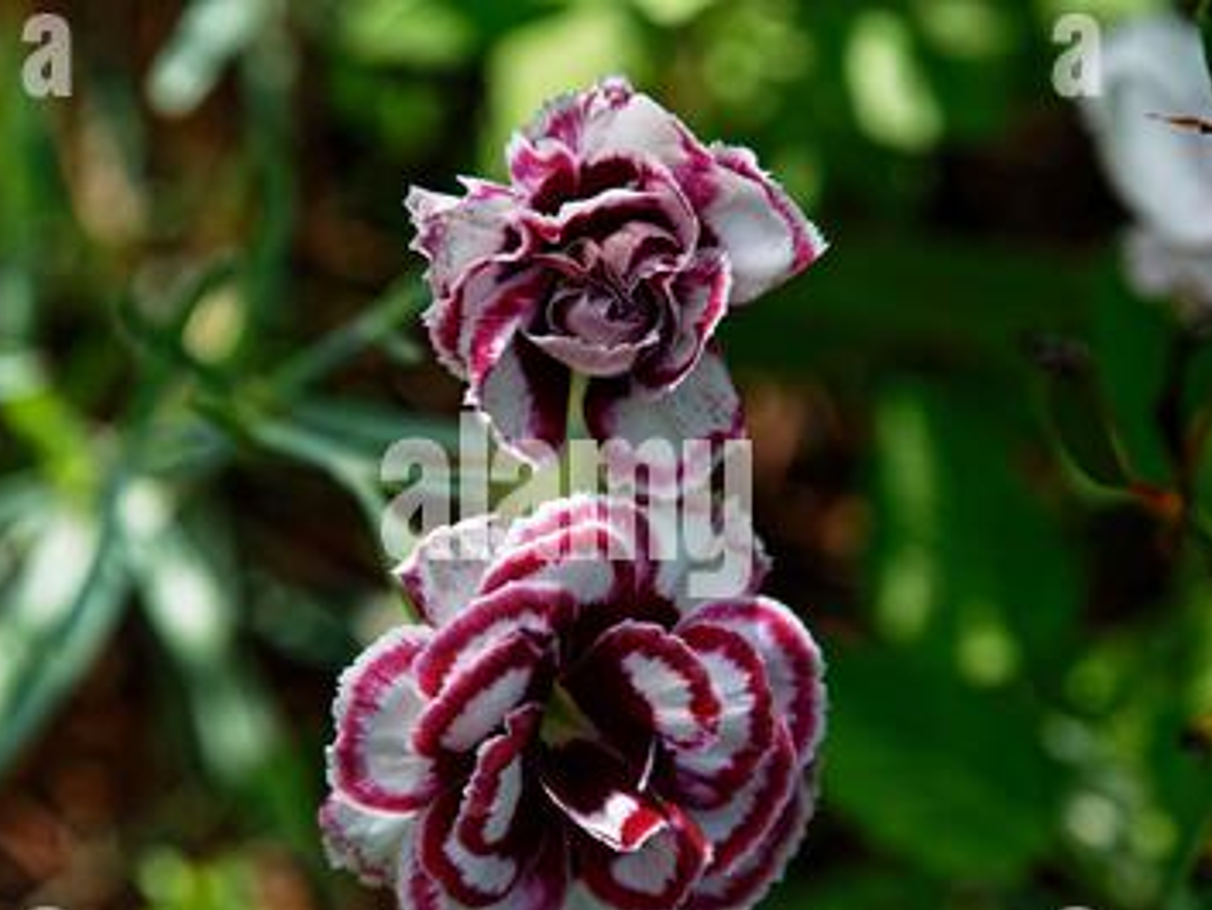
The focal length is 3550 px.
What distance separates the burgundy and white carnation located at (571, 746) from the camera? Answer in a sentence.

Along the camera's viewing axis, the burgundy and white carnation located at (571, 746) is 32.1 cm out.

